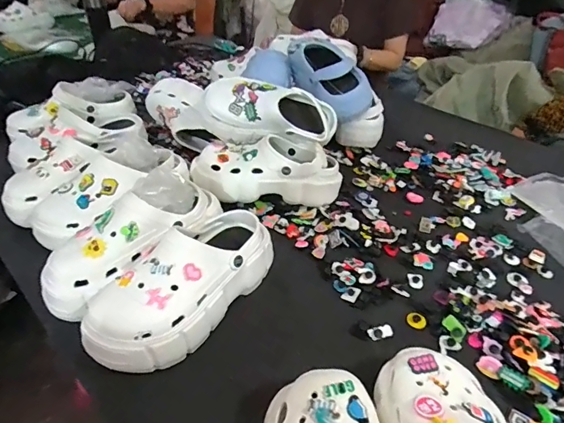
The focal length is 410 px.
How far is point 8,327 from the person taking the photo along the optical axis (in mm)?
1200

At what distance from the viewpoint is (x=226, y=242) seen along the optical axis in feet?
2.01

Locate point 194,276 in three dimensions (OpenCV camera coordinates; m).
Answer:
(-0.103, 0.077, 0.488)

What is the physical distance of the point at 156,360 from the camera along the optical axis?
0.47 metres

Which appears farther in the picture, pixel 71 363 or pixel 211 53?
pixel 211 53

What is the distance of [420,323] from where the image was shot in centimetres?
54.6

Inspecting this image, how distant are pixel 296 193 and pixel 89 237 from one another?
334 mm

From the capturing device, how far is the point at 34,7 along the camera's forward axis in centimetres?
195.0

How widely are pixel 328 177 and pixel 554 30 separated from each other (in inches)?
75.89

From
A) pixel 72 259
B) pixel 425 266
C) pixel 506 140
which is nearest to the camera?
pixel 72 259

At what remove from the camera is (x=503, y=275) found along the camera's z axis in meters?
0.61

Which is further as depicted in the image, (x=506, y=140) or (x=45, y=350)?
(x=506, y=140)

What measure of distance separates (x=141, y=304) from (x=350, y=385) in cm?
24.3

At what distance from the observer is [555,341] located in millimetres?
512

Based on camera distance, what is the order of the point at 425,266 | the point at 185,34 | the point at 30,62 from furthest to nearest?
the point at 185,34 → the point at 30,62 → the point at 425,266

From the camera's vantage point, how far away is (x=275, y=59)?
0.86 meters

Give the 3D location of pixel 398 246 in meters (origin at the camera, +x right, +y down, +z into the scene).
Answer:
(0.187, 0.057, 0.661)

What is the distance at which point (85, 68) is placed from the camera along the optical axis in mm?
1150

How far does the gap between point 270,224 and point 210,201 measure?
0.393 feet

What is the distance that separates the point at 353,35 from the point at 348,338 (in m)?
1.13

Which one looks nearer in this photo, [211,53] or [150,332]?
[150,332]

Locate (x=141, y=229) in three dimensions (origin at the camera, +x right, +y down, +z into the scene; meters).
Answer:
(-0.187, 0.024, 0.550)

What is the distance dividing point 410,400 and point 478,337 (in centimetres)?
18.9
